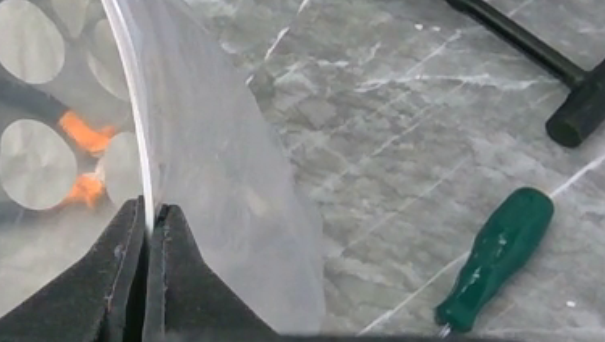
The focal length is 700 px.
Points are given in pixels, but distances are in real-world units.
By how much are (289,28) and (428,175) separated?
123 mm

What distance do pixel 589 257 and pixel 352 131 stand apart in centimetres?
14.1

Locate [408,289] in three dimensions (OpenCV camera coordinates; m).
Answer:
(0.054, 0.062, 0.390)

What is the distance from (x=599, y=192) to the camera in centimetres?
42.1

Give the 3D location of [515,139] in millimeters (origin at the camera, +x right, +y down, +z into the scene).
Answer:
(119, -19, 428)

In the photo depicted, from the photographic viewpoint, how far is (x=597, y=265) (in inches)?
15.98

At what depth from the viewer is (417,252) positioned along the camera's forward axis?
398mm

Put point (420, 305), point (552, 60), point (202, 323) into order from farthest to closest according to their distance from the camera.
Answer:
point (552, 60) → point (420, 305) → point (202, 323)

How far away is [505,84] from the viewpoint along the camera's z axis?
1.443ft

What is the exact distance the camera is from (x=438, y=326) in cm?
38.5

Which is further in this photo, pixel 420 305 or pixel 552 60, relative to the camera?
pixel 552 60

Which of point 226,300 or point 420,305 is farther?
point 420,305

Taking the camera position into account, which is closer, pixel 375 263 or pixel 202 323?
pixel 202 323

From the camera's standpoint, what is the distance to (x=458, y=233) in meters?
0.404

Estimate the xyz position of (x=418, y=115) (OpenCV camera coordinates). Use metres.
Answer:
(0.066, -0.033, 0.427)

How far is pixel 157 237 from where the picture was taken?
0.118 m

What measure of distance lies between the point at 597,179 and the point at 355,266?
0.146 metres

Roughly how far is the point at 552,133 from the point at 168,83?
12.84 inches

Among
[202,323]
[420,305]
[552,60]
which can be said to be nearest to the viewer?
[202,323]

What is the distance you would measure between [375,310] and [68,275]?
301mm

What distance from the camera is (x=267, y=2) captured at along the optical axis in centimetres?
44.6

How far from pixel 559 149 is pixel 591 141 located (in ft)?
0.065

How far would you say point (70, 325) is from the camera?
3.14 inches
